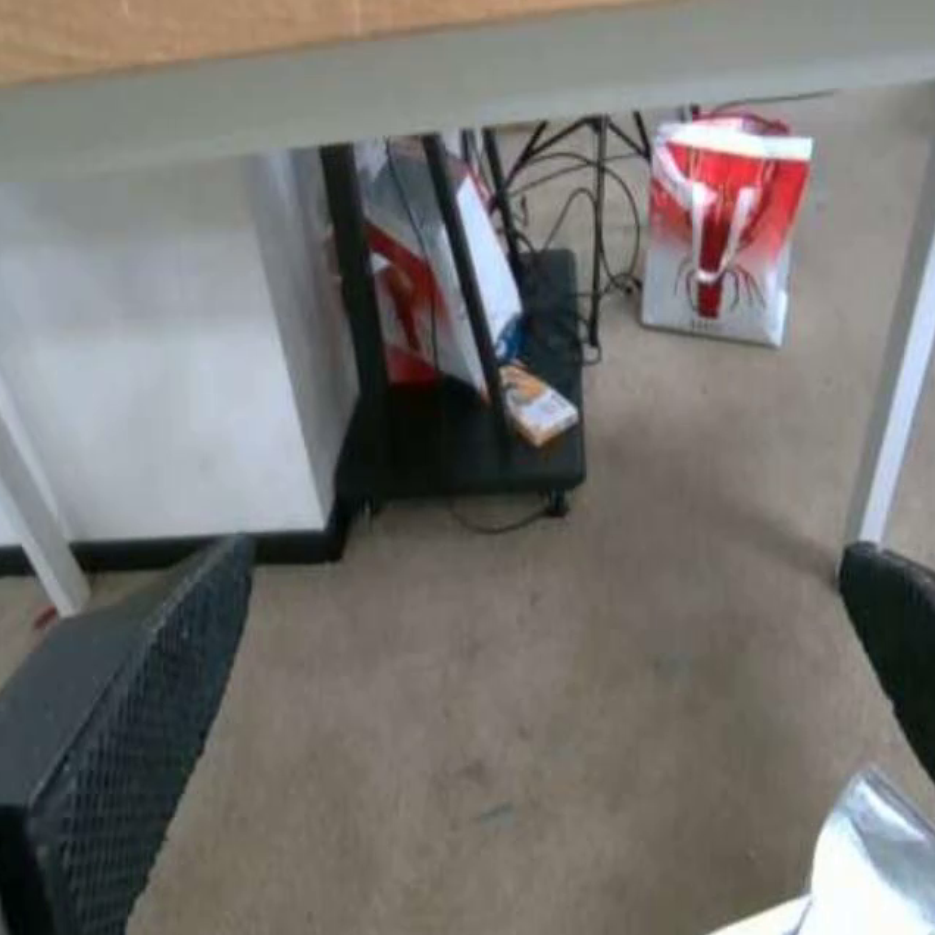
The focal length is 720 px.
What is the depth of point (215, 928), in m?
0.806
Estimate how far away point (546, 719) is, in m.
0.942
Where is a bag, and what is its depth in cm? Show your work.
Position in the image: (728, 172)
Endpoints: (650, 212), (790, 234)
Size in the image = sqrt((790 - 650)**2 + (234 - 212)**2) = 142 px
Actual size ~ 26.4 cm
Depth = focal length * actual size / size in the image = 720 * 26.4 / 142 = 133.9 cm
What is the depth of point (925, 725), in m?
0.102
